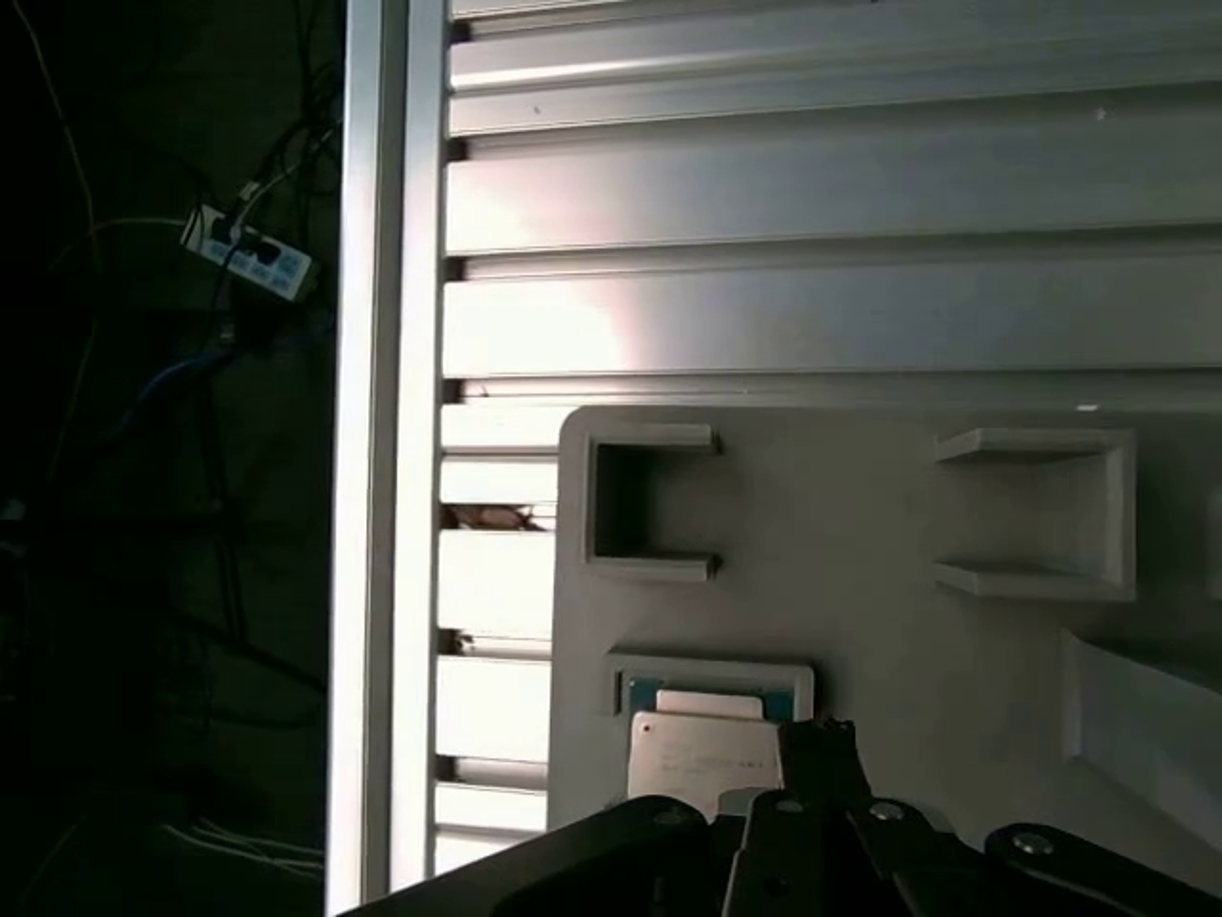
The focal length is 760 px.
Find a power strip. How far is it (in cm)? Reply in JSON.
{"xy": [287, 272], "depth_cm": 106.8}
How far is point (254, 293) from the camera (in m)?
1.086
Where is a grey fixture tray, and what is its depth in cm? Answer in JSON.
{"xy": [913, 554], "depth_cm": 20.1}
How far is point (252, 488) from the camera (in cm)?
109.0
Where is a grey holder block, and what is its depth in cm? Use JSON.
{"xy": [1054, 520], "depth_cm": 19.1}
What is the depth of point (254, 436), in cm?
108.7
